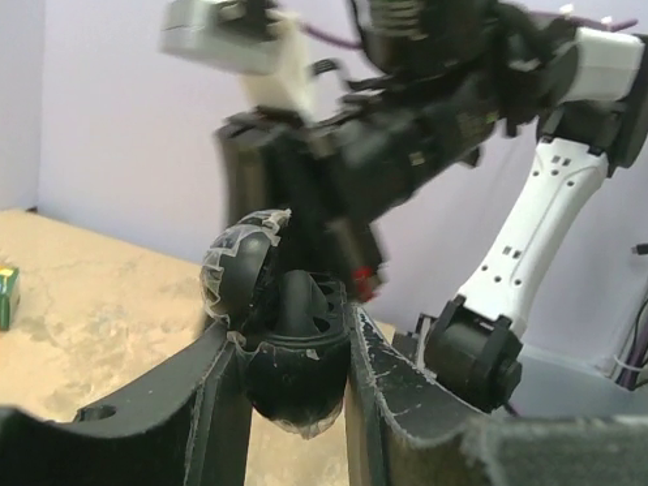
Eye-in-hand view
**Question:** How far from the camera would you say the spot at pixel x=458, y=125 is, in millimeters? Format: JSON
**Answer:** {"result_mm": 264}

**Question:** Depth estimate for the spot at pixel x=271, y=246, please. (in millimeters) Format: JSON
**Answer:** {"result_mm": 121}

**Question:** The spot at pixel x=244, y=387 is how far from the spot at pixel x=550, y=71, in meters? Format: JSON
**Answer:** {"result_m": 0.252}

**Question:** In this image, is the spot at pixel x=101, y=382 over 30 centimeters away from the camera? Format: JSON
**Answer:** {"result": true}

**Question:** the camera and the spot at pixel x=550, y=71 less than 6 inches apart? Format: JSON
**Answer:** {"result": false}

